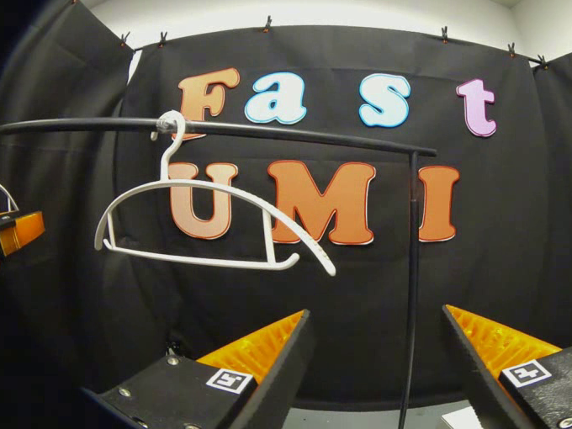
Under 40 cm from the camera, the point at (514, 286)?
No
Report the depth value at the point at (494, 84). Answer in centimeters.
77.7 cm
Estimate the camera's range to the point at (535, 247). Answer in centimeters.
77.6 cm
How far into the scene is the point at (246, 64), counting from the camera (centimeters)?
101.6 cm
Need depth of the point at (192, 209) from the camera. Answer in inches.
42.3 in
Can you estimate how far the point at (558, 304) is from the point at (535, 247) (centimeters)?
35.5 cm
